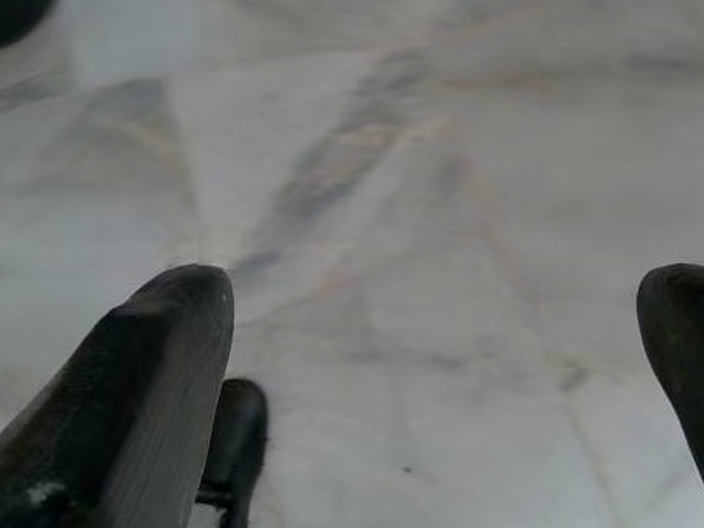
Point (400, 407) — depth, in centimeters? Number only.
66.3
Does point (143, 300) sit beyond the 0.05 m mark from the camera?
Yes
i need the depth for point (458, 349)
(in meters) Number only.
0.669
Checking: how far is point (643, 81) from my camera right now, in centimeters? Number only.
80.9
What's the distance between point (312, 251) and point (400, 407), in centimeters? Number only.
20.1
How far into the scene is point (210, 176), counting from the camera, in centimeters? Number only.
78.0
